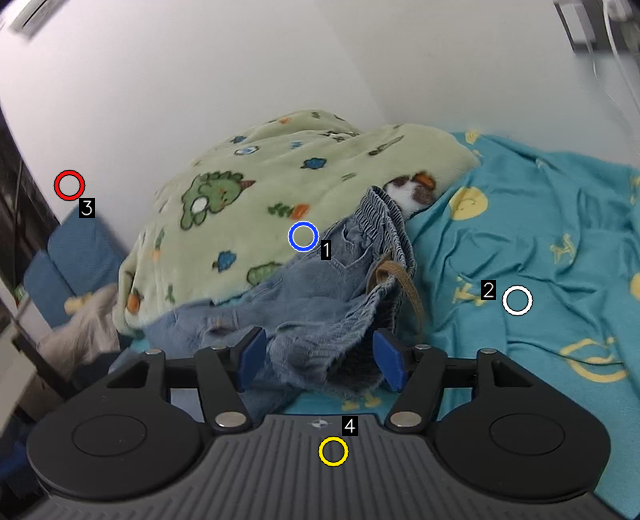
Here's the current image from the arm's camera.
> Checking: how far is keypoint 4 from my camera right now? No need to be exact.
Somewhere near 0.05 m.
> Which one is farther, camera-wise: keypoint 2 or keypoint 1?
That would be keypoint 1.
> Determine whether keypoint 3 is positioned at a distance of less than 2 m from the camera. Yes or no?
yes
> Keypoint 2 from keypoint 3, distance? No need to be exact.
It's about 1.52 m.
